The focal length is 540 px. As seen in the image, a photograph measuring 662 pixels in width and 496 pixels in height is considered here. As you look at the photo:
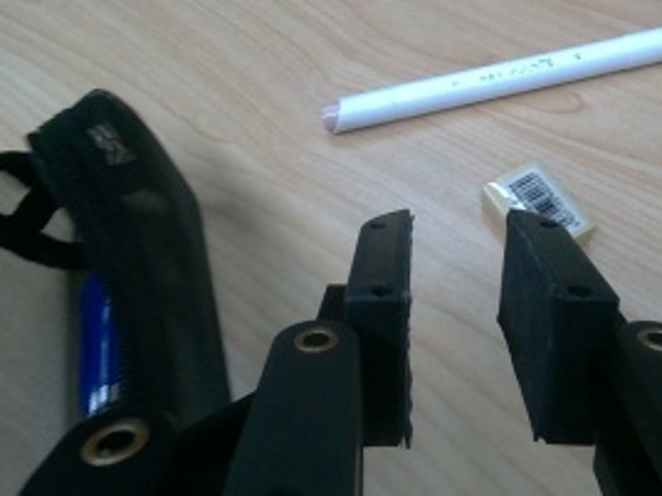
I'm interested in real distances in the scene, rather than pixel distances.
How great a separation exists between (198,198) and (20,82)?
125mm

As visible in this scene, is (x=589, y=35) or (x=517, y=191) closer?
(x=517, y=191)

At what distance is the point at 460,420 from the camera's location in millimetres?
155

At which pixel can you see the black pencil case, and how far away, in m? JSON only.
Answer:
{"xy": [109, 144], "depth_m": 0.150}

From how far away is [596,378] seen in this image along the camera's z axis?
0.238ft

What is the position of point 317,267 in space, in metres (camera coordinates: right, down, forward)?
(-0.004, 0.007, 0.189)

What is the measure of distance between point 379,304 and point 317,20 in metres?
0.204

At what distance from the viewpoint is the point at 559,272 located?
7.7cm

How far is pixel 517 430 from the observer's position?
149 mm

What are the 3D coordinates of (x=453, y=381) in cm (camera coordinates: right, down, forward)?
(3.7, 4.0, 16.0)

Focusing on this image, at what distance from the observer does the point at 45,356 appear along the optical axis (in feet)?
0.657

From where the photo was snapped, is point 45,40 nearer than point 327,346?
No

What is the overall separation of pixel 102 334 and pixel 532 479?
14.2 centimetres

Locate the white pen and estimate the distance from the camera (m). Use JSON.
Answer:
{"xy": [512, 75], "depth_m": 0.193}

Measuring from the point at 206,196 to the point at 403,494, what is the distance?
0.424 feet

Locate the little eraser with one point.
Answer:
[539, 203]

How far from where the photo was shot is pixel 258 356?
0.590 ft

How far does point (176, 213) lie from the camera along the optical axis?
0.498 ft

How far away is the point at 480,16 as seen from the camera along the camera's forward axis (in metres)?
0.225

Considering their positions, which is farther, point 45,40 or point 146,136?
point 45,40
